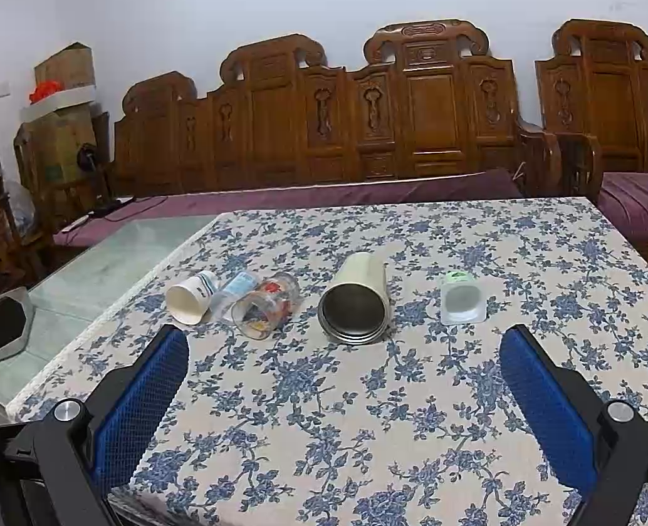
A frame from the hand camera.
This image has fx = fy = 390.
Prompt: Distance from the surface at (x=266, y=160) to the surface at (x=487, y=92)? Round it.
Response: roughly 1.0 meters

Prompt: Which has the larger distance to the camera, the surface at (x=369, y=195) or the surface at (x=331, y=413)?
Response: It would be the surface at (x=369, y=195).

Prompt: how far past the surface at (x=487, y=92) is the surface at (x=266, y=160), depth-wise
Round it.
Response: 0.4 meters more distance.

Prompt: depth of the surface at (x=350, y=34)
Round it.
Response: Around 1.4 meters.

Prompt: Please report the distance between the lens and the surface at (x=103, y=228). Round it.
Response: Estimated at 1.5 meters.

